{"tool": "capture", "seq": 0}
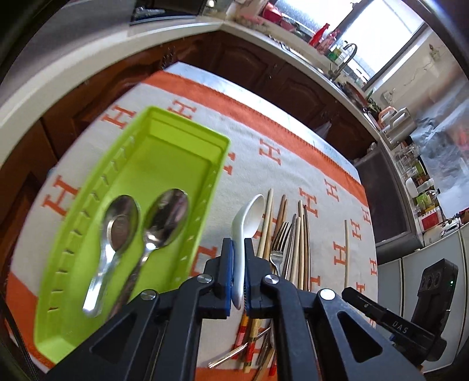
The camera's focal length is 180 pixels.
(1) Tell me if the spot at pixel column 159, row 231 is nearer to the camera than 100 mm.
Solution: no
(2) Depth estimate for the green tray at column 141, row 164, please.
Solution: 200 mm or so.
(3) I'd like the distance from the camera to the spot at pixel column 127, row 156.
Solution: About 188 mm from the camera.
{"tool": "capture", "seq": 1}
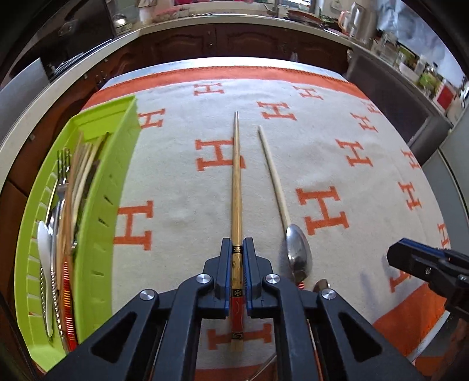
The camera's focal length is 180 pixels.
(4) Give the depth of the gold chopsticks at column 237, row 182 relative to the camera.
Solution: Its depth is about 157 mm.
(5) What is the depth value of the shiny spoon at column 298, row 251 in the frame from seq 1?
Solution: Estimated at 124 mm.
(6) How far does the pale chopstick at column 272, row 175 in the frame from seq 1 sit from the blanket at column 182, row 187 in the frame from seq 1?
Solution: I get 85 mm.
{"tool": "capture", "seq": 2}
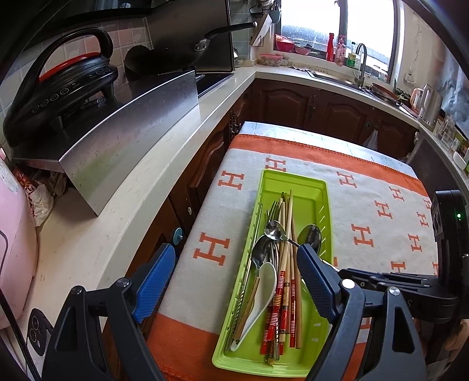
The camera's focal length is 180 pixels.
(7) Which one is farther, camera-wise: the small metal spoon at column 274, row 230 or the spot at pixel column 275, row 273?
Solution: The small metal spoon at column 274, row 230, it's more distant.
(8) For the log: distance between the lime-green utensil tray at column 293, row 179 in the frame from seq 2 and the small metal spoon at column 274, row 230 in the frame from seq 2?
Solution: Roughly 107 mm in a straight line.
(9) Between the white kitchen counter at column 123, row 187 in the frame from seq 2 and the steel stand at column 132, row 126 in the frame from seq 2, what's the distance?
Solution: I'd say 88 mm.
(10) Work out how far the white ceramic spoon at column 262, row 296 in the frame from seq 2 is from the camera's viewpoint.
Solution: Looks like 201 mm.
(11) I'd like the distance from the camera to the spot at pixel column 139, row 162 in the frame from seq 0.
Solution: The camera is 200 mm from the spot at pixel column 139, row 162 in the frame from seq 0.
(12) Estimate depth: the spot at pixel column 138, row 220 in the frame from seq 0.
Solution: Roughly 172 mm.
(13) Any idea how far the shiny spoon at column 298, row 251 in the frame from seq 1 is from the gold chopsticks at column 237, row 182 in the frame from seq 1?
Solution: Just about 78 mm.
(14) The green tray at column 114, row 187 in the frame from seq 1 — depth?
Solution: About 138 mm from the camera.
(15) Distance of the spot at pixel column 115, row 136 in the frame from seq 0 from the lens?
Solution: 199 mm, roughly.
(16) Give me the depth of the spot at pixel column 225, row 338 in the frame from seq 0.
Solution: 153 mm or so.
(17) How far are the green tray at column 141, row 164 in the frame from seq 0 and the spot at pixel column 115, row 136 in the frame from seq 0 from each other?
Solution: My estimate is 66 mm.
